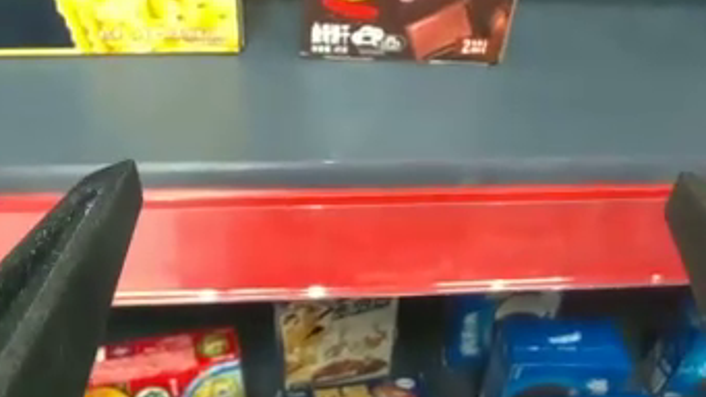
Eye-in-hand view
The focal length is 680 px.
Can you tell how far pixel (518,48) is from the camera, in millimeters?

Close to 329 mm.

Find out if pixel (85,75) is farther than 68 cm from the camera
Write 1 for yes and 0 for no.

0

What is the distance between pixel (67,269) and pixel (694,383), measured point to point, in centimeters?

Roughly 70.0 cm in a straight line.

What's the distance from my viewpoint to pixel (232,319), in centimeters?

Roughly 65.2 cm from the viewpoint.

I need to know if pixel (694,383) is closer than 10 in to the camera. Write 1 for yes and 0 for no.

0

